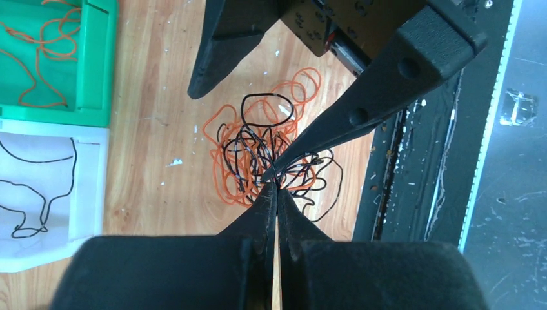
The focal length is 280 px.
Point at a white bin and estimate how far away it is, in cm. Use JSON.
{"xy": [35, 183], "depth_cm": 28.2}
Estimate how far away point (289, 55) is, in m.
0.319
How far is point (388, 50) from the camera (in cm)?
8.9
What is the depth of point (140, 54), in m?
0.292
